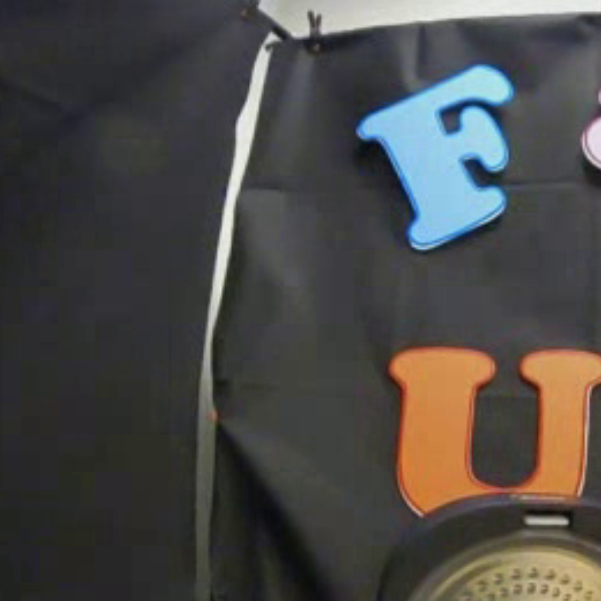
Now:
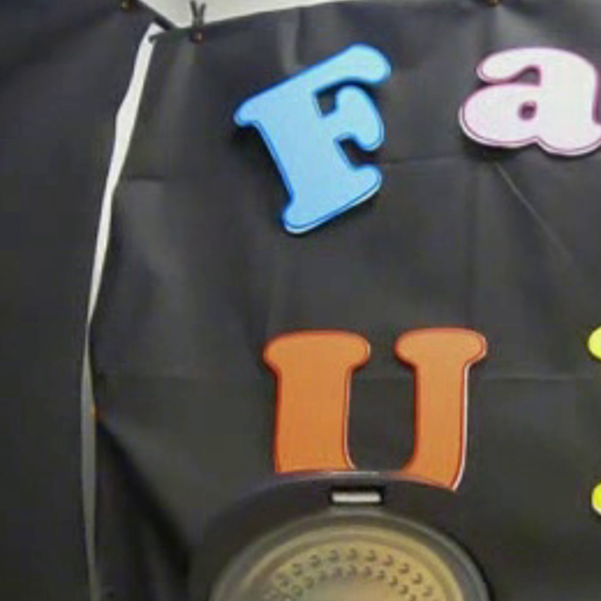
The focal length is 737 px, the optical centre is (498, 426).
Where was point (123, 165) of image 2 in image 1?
[245, 173]
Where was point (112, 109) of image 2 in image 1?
[232, 116]
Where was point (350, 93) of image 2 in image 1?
[473, 113]
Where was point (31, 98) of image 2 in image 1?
[154, 103]
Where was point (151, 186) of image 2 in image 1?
[273, 195]
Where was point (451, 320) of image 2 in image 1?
[574, 342]
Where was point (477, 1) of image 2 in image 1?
[595, 25]
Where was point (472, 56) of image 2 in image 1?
[592, 81]
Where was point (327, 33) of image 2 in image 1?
[447, 51]
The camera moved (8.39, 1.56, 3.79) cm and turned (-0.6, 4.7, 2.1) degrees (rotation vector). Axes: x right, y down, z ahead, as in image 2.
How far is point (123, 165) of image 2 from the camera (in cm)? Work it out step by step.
In image 1: (245, 173)
Lens distortion: too large to triangulate
Depth by eye ~ 104.0 cm
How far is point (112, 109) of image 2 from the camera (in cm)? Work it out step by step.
In image 1: (232, 116)
Lens distortion: too large to triangulate
Depth by eye ~ 98.4 cm
